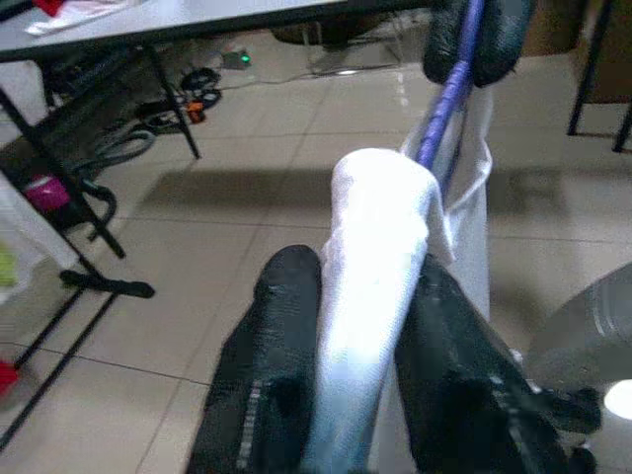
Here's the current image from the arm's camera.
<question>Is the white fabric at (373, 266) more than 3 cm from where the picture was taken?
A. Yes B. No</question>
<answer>A</answer>
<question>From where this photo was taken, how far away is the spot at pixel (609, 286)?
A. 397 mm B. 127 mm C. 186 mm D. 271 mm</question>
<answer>A</answer>
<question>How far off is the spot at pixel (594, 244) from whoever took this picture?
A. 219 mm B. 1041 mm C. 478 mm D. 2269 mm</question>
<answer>B</answer>
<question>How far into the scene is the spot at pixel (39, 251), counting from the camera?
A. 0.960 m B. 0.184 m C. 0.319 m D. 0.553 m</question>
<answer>A</answer>
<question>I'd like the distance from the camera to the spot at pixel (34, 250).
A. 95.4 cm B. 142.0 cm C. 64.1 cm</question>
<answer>A</answer>
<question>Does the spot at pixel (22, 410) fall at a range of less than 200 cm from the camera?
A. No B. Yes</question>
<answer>B</answer>
